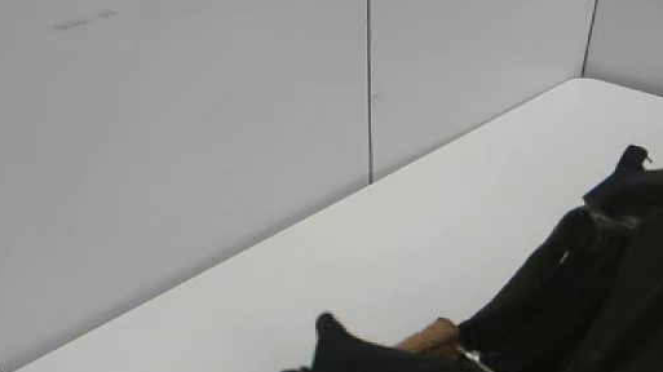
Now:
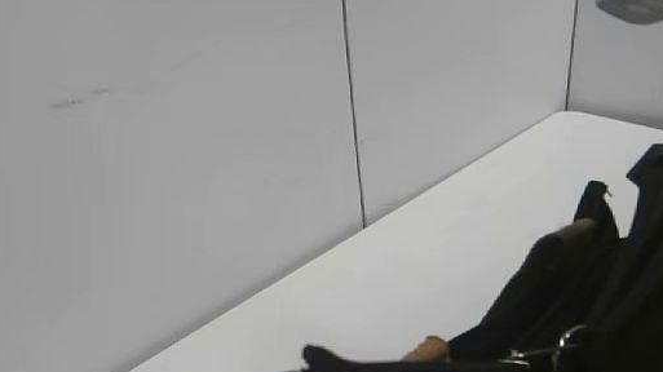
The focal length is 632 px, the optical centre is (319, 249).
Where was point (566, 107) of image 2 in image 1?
[583, 74]
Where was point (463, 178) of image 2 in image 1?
[474, 141]
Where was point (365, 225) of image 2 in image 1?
[371, 181]
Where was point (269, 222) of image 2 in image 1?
[274, 171]
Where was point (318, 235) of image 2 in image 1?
[323, 189]
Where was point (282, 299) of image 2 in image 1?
[283, 251]
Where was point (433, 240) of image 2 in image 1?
[441, 201]
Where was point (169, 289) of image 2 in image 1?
[168, 234]
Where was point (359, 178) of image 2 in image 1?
[370, 132]
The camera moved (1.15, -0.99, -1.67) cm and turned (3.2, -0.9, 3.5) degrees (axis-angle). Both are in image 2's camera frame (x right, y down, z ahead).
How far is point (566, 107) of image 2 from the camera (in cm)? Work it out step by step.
In image 1: (583, 74)
Lens distortion: small
Without the rotation = (583, 74) rotated by (-3.2, 0.9, -3.5) degrees = (581, 95)
Disparity in x = 581 - 566 = 15 px
Pixels from centre = 581 - 319 = 262 px
Depth = (focal length * move right - pixels from centre * move ahead) / disparity = (632 * 1.15 - 262 * (-1.67)) / 15 = (726.8 - (-437.54)) / 15 = 1164.34 / 15 = 77.6 cm
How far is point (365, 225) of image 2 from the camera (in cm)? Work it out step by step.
In image 1: (371, 181)
Lens distortion: small
Without the rotation = (371, 181) rotated by (-3.2, 0.9, -3.5) degrees = (378, 213)
Disparity in x = 378 - 365 = 13 px
Pixels from centre = 378 - 319 = 59 px
Depth = (focal length * move right - pixels from centre * move ahead) / disparity = (632 * 1.15 - 59 * (-1.67)) / 13 = (726.8 - (-98.53)) / 13 = 825.33 / 13 = 63.5 cm
